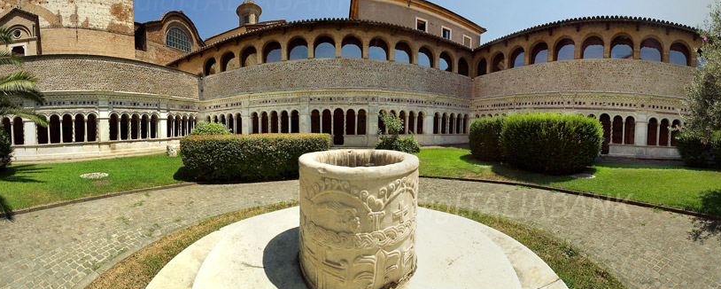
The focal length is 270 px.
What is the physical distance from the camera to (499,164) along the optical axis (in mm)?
12273

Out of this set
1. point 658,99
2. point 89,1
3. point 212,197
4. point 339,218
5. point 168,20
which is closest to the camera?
point 339,218

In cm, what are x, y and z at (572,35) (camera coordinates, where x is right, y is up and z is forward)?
(1388, 712, 1621)

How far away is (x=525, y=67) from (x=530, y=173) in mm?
10978

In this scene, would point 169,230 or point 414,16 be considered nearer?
point 169,230

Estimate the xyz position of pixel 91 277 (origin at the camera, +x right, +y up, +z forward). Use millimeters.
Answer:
(-4011, -1996, 4500)

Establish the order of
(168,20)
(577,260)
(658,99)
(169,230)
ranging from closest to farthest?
(577,260)
(169,230)
(658,99)
(168,20)

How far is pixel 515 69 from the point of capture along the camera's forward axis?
1843 cm

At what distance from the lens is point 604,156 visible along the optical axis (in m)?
15.4

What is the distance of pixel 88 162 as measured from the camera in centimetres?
1384

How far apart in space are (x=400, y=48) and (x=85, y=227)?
18.6 m

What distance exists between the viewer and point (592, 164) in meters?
11.4

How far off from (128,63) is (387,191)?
20407mm

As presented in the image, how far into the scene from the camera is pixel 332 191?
10.8ft

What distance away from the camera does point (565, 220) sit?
235 inches

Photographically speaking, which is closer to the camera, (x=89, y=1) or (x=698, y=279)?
(x=698, y=279)

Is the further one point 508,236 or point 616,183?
point 616,183

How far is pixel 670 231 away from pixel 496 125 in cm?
787

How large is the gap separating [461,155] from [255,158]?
10.7m

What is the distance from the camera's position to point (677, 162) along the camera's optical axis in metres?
13.6

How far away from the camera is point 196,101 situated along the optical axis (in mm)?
21203

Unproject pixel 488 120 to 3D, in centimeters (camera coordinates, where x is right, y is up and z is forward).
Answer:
(655, 125, 1309)

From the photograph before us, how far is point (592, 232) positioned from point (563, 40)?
686 inches
